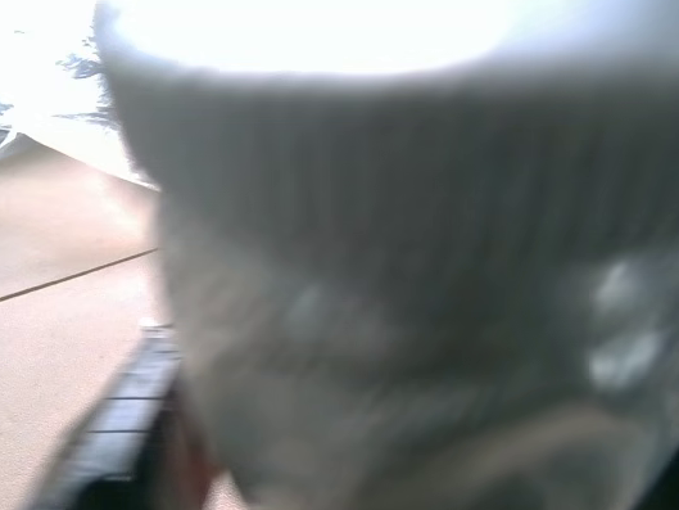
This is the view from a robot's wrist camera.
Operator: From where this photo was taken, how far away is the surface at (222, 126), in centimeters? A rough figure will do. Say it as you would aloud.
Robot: five centimetres
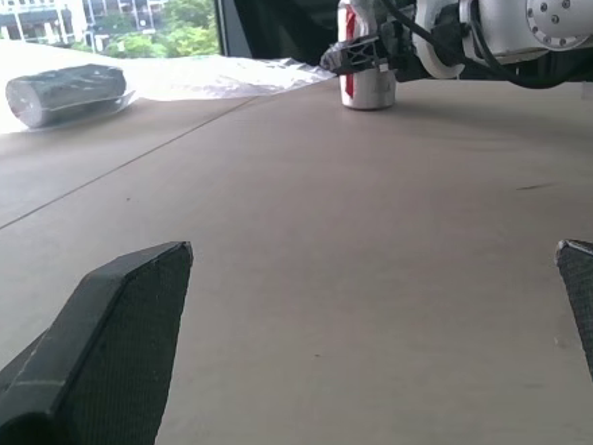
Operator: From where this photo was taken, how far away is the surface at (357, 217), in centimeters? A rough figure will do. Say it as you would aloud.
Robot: twenty-nine centimetres
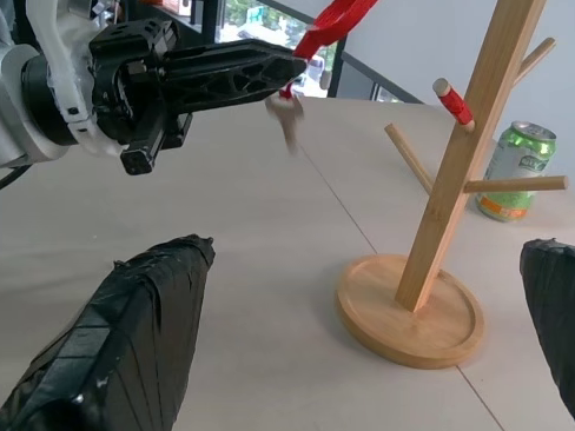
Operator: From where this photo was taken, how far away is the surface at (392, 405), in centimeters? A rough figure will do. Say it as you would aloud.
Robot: thirty-one centimetres
